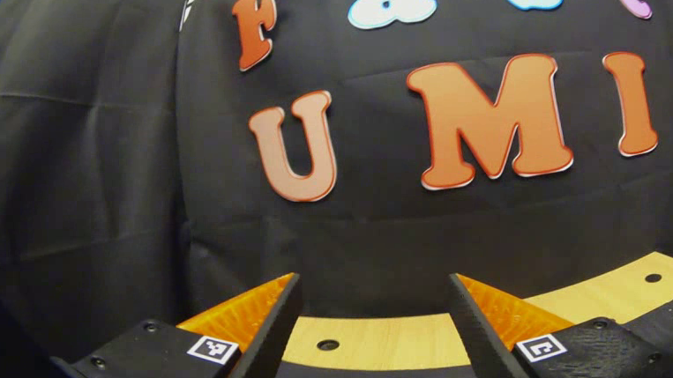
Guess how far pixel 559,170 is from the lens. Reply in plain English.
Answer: In this image, the depth of pixel 559,170 is roughly 0.466 m.
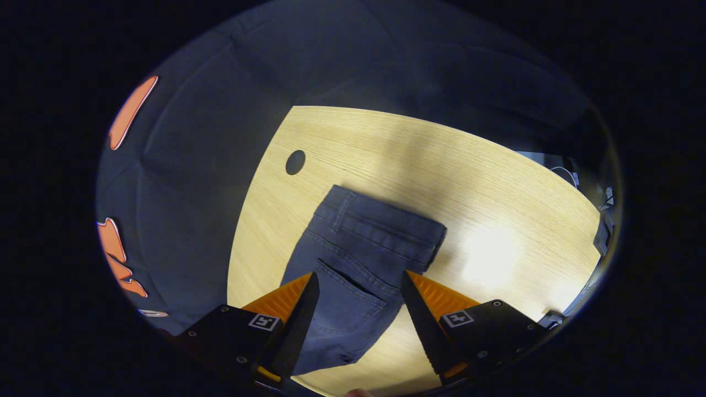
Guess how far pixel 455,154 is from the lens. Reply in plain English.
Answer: In this image, the depth of pixel 455,154 is roughly 0.198 m.
